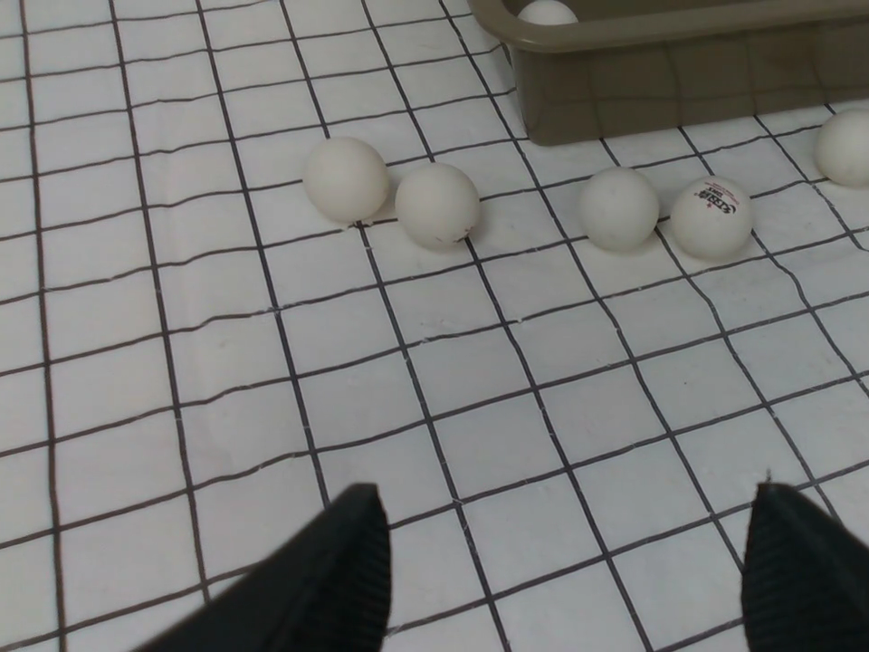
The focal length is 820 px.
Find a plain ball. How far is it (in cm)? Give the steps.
Pixel: (856, 141)
Endpoints: (854, 109), (854, 186)
Apparent span = 186 - 109 = 77 px
Physical span ≈ 4.2 cm
Distance from the camera = focal length * physical span / apparent span = 820 * 4.2 / 77 = 44.7 cm
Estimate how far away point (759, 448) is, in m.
0.358
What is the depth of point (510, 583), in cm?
31.3
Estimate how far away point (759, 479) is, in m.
0.349
